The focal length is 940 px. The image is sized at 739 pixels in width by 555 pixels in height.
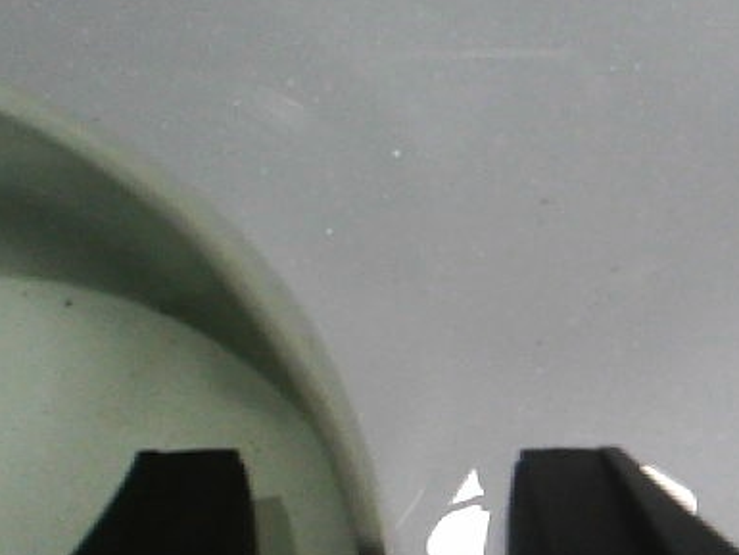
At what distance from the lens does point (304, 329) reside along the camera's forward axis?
0.527 feet

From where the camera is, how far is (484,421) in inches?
6.40

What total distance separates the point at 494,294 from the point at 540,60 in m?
0.039

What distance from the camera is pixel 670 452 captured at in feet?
0.525

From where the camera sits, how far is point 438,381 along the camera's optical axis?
0.532ft

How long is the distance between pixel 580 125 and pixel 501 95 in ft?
0.044

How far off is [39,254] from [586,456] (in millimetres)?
99

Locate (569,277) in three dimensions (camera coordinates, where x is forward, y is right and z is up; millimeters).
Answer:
(157, 33, 0)

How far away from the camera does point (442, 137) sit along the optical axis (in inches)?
6.10

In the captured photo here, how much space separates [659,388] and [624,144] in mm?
41

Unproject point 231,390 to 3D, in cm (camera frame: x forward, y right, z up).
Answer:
(15.8, -2.3, -1.9)

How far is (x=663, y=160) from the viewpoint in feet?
0.497

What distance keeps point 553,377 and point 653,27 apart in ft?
0.192

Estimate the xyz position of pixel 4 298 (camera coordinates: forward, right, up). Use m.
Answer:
(0.163, -0.063, -0.004)

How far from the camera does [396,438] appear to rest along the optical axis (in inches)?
6.48

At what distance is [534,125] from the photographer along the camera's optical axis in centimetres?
15.3

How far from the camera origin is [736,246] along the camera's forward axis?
0.153 metres

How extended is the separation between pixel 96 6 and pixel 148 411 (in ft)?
0.224
